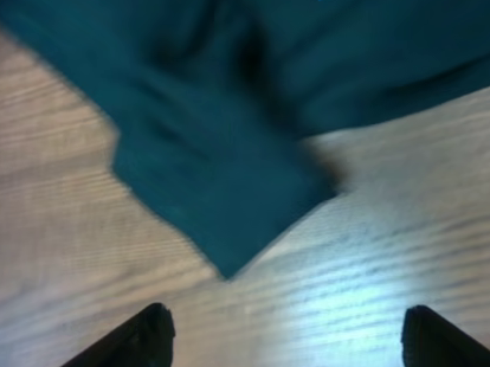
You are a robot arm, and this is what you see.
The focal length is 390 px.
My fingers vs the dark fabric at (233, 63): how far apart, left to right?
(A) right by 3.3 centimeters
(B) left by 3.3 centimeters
B
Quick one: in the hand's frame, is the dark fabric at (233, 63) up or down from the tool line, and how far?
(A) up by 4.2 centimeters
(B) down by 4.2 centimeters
A
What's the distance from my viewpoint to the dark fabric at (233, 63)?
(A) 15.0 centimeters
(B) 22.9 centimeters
B
